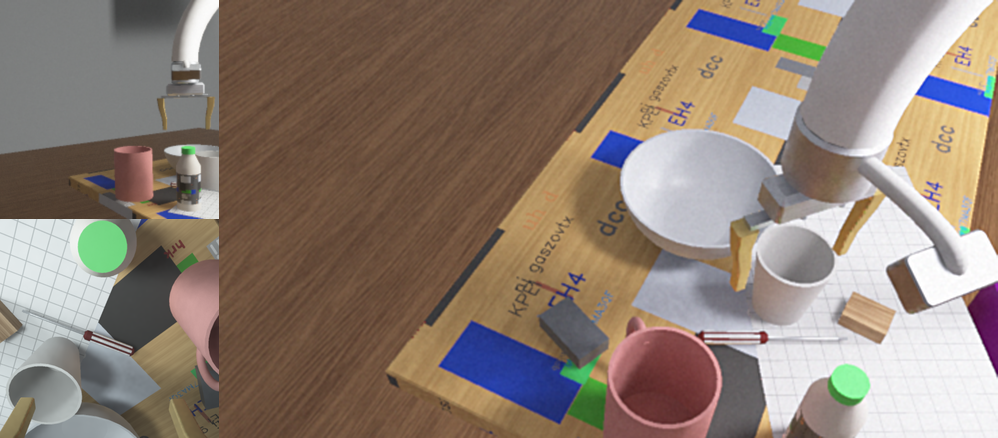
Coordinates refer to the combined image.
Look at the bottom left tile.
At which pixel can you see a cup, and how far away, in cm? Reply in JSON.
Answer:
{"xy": [49, 381], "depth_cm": 30.6}

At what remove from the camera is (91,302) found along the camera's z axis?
0.29 m

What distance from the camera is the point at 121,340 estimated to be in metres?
0.31

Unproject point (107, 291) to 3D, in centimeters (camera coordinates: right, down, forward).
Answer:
(-0.3, -4.6, 28.5)

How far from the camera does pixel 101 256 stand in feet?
0.46

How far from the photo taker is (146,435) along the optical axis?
384 mm

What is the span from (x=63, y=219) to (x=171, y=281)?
0.469 ft

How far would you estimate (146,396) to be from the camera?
1.152 feet

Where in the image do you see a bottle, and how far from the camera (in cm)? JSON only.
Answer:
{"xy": [103, 245], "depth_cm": 13.9}

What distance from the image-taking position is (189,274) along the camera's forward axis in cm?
25.7

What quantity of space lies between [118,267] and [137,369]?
0.19 meters

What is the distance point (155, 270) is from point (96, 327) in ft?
0.34

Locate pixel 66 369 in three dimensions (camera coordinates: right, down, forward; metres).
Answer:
(-0.044, 0.041, 0.234)

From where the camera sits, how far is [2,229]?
0.838 ft

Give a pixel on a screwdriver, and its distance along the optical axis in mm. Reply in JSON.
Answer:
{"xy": [95, 338], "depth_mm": 295}

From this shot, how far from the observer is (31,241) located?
261 millimetres
